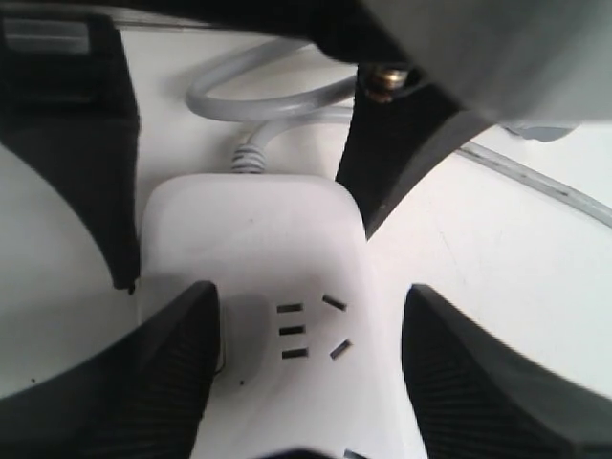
How far is point (98, 381) located from point (243, 194)? Answer in a sentence. The 3D distance between point (98, 381) and point (243, 194) comes to 3.3 in.
Can you tell how far point (163, 338) is from the camera? Answer in a sentence. The photo places point (163, 338) at a depth of 3.4 in.
Compute the depth of point (371, 28) in camera coordinates. Answer in a sentence. Looking through the camera, point (371, 28) is about 2.9 in away.
Distance from camera to point (370, 68): does it exceed 3 in? Reply YES or NO. YES
Depth reading at point (243, 194)? Answer in a sentence. The camera is separated from point (243, 194) by 5.8 in.
